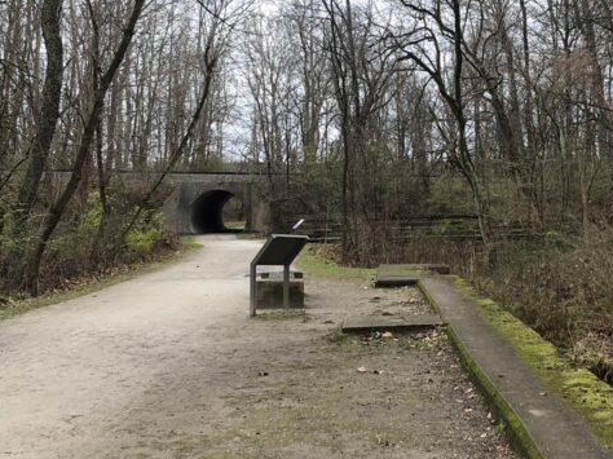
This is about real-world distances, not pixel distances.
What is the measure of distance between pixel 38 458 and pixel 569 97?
56.5 feet

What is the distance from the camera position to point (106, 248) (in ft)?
63.6

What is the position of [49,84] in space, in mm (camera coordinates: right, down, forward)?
(-4742, -2729, 14410)

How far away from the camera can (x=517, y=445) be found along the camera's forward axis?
444 cm

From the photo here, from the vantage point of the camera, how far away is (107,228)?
20175 mm

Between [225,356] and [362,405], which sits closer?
[362,405]

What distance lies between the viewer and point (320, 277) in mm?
15880

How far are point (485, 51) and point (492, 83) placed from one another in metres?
6.50

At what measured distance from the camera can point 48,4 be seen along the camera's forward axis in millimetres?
14712

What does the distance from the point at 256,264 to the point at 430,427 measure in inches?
224

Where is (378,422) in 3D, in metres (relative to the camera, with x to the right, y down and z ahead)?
(0.52, 1.35, 5.24)

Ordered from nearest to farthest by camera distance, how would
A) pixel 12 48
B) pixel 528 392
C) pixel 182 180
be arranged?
pixel 528 392, pixel 12 48, pixel 182 180

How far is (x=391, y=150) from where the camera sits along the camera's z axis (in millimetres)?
23403

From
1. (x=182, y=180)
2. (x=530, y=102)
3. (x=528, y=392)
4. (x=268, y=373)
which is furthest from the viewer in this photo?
(x=182, y=180)

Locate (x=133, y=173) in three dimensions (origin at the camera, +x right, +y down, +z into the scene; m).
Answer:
(-6.51, -2.17, 29.30)

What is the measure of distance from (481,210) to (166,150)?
2858cm

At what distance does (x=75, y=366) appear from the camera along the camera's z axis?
24.7 ft

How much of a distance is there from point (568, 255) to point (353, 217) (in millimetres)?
10022

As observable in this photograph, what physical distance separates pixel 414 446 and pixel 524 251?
1109cm

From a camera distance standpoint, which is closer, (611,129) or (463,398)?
(463,398)

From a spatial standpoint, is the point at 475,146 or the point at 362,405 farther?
the point at 475,146

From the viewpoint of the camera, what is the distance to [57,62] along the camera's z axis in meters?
14.6

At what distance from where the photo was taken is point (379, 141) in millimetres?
22783
